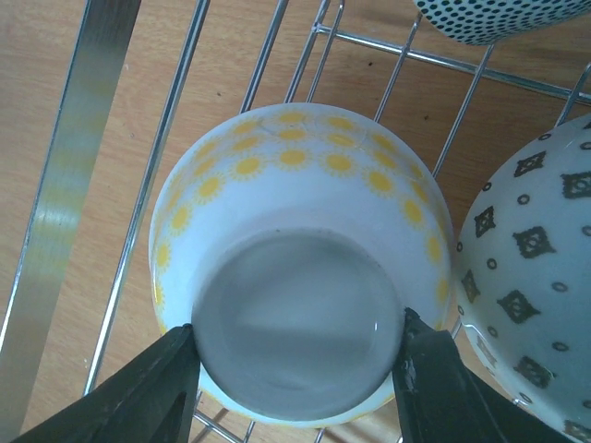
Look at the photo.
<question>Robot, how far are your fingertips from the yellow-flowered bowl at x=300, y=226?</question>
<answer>My estimate: 3.5 centimeters.</answer>
